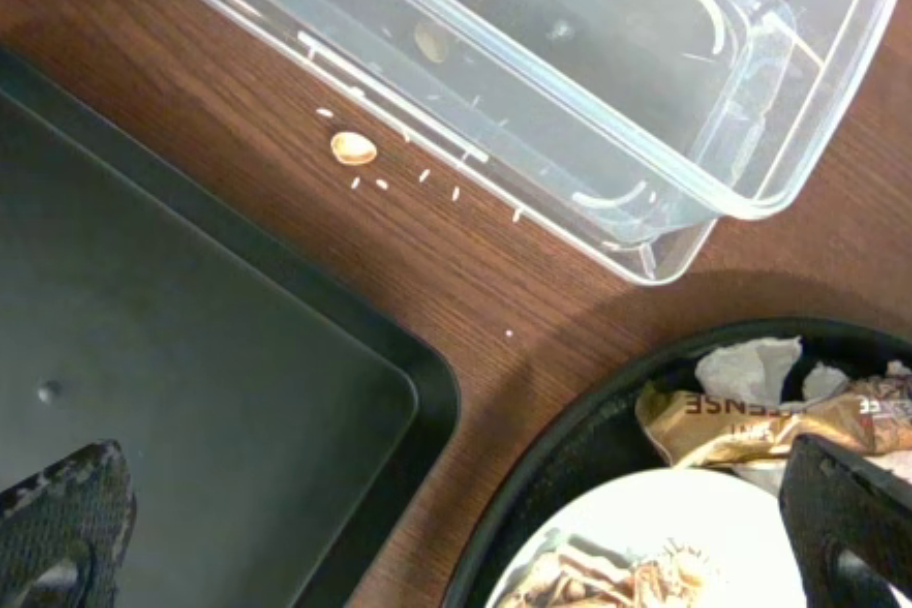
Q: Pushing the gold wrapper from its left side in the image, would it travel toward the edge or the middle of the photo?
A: The edge.
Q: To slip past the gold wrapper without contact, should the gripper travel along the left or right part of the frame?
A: Left.
